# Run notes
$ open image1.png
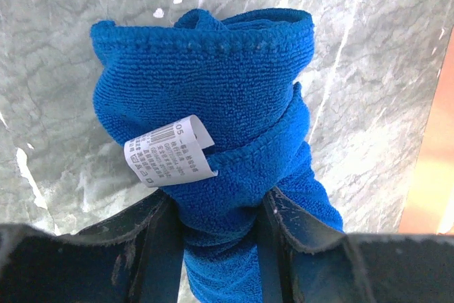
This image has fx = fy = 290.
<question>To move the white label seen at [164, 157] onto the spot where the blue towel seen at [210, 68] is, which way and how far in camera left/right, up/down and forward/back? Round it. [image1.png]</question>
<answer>2 cm to the right / 3 cm up / 1 cm back.</answer>
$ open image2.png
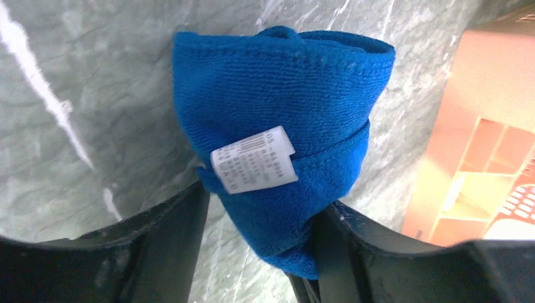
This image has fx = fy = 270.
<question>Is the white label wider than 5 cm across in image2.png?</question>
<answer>No.</answer>
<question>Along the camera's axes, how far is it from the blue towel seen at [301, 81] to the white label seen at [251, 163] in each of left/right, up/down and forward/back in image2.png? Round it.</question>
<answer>2 cm to the left / 3 cm down / 1 cm forward.</answer>
